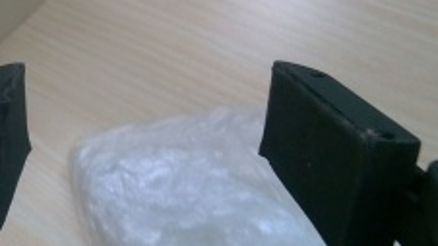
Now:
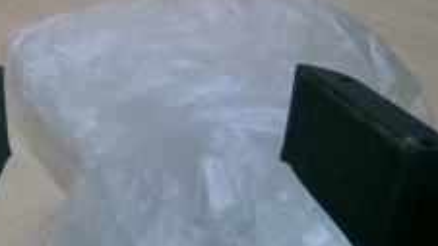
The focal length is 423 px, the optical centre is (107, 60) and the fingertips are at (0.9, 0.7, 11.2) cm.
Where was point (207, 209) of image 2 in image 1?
out of view
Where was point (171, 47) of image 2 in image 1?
[232, 176]
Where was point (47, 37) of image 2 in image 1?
[114, 151]
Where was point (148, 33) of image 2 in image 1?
[210, 157]
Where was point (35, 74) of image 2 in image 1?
[102, 189]
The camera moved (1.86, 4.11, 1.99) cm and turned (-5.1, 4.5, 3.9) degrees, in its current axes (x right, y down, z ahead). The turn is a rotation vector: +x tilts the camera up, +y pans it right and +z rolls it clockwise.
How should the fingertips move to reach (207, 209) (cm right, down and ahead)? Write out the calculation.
Match in image 1: out of view, so can't triangulate
Depth: about 14.8 cm
Right of the camera = (x - centre x) * depth / focal length = (207 - 107) * 14.8 / 423 = 3.5 cm
Down from the camera = (y - centre y) * depth / focal length = (209 - 60) * 14.8 / 423 = 5.2 cm
From the fingertips = (right, down, depth) - fingertips = (3.5, 5.2, 14.8) - (0.9, 0.7, 11.2) = (2.6, 4.5, 3.6) cm
Is that point where the fingertips would close? no
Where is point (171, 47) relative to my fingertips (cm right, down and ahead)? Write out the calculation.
Match in image 1: (232, 176)
Lens distortion: small
Without the rotation = (232, 176) rotated by (5.1, -4.5, -3.9) degrees = (201, 127)
Shift in y = 127 - 47 = 80 px
Pixels from centre = 127 - 60 = 67 px
Depth = (focal length * move down - pixels from centre * move ahead) / shift = (423 * 4.11 - 67 * 1.99) / 80 = (1738.53 - 133.33) / 80 = 1605.2 / 80 = 20.1 cm
Right of the camera = (x - centre x) * depth / focal length = (171 - 107) * 20.1 / 423 = 3.0 cm
Down from the camera = (y - centre y) * depth / focal length = (47 - 60) * 20.1 / 423 = -0.6 cm
From the fingertips = (right, down, depth) - fingertips = (3.0, -0.6, 20.1) - (0.9, 0.7, 11.2) = (2.1, -1.3, 8.9) cm
Is that point where the fingertips would close? no
